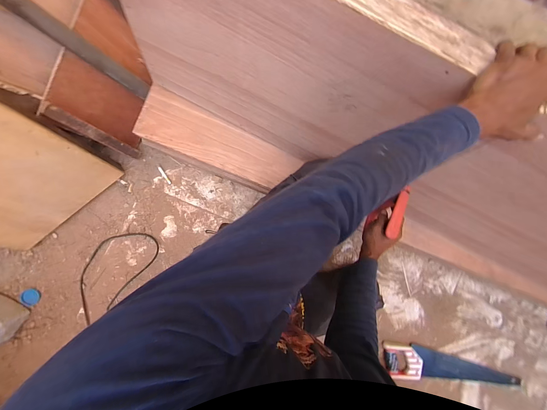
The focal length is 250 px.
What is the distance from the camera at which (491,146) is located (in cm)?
41.9

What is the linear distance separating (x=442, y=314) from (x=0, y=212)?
4.738 ft

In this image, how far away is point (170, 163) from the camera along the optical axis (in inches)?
33.78

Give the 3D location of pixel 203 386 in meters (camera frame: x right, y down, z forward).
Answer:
(-0.043, 0.111, 0.152)

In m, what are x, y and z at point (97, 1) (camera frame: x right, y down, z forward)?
(-0.461, -0.533, 0.651)

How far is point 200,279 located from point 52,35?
0.78 m

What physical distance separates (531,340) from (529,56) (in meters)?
1.14

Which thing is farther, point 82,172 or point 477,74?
point 82,172

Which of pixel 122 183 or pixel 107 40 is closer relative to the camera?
pixel 107 40

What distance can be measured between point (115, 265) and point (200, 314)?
2.846ft

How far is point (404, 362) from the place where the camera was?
0.89 metres

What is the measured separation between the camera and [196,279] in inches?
6.92

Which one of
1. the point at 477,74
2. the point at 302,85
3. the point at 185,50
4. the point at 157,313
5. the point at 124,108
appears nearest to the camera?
the point at 157,313

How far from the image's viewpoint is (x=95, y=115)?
73.6 centimetres

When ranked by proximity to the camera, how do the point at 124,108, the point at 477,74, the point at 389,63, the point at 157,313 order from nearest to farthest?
the point at 157,313
the point at 477,74
the point at 389,63
the point at 124,108

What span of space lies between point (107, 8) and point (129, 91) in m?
0.21

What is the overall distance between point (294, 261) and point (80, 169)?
0.81 metres

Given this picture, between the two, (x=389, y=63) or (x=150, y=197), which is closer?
(x=389, y=63)

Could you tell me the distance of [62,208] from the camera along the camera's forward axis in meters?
0.80

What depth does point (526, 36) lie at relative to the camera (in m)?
0.72

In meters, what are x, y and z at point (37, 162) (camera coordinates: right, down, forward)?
(-0.613, -0.112, 0.646)

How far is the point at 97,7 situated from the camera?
65.5cm

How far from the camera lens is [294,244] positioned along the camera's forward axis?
0.676 ft
